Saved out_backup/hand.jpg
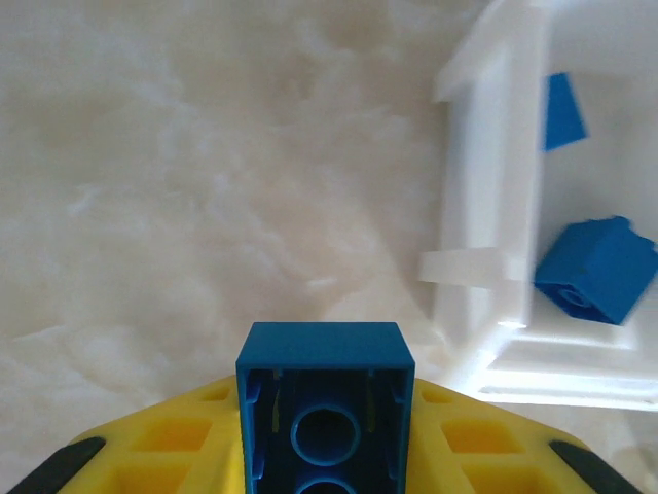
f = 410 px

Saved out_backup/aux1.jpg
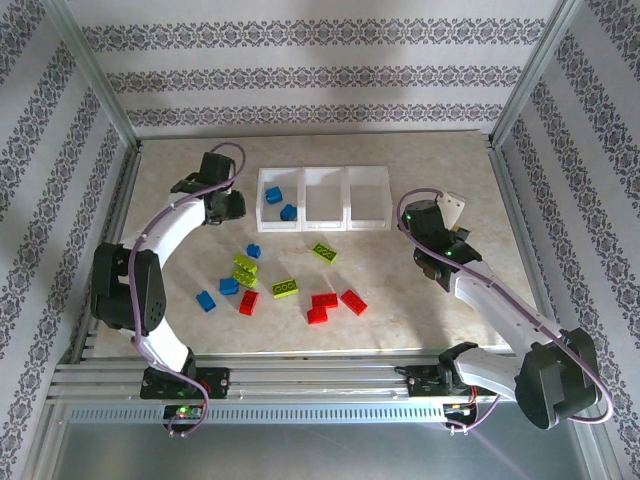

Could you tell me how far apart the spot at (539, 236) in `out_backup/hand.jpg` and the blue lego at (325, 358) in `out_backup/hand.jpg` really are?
181 millimeters

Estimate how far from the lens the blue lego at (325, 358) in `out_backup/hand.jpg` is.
75 millimeters

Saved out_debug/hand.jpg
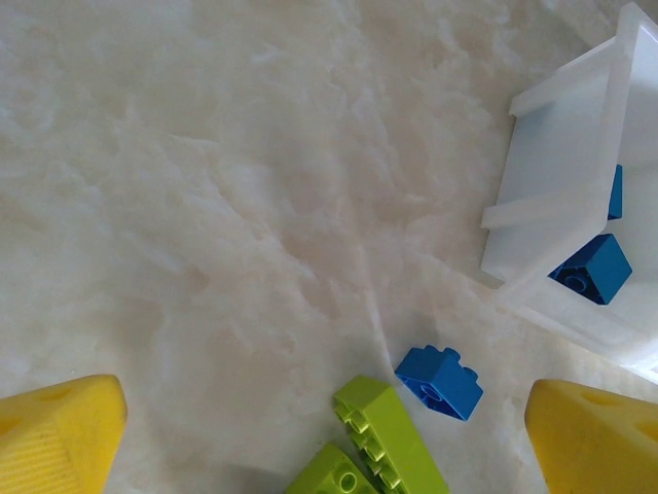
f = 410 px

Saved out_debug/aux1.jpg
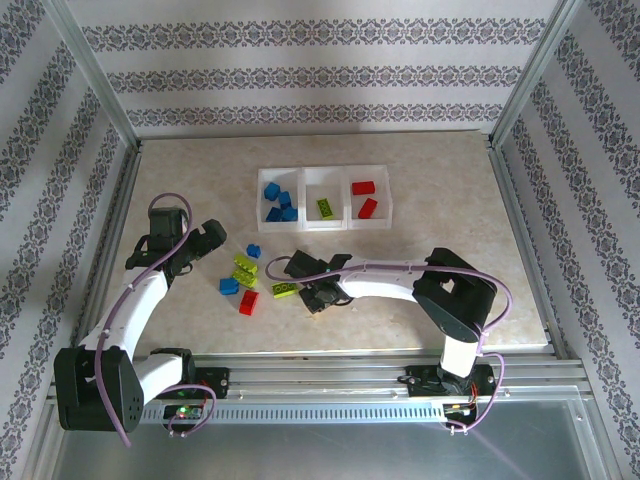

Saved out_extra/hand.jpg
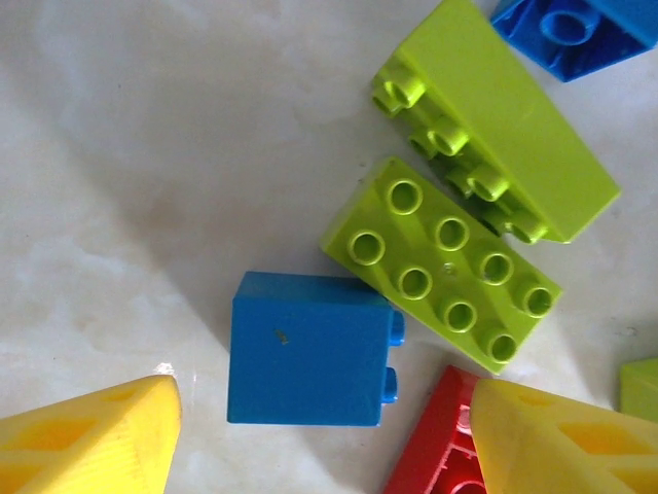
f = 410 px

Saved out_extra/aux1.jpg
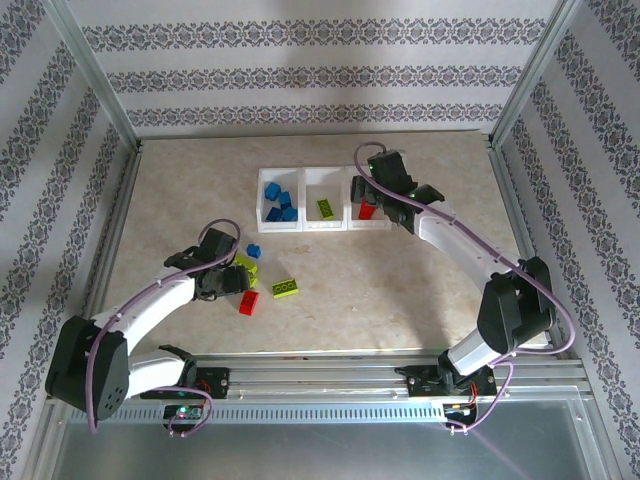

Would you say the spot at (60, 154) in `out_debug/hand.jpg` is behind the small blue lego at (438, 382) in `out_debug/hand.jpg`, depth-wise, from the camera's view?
no

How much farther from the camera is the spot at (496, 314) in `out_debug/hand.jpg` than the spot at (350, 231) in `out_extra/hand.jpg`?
156 millimeters

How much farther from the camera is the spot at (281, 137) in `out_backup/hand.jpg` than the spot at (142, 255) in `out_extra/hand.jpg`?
78 millimeters

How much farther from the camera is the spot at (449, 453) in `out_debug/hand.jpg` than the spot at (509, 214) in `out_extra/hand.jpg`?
127 millimeters

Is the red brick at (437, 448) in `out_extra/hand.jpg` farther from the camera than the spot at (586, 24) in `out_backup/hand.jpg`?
no

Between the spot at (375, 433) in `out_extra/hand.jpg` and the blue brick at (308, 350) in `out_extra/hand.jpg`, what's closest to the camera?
the blue brick at (308, 350) in `out_extra/hand.jpg`

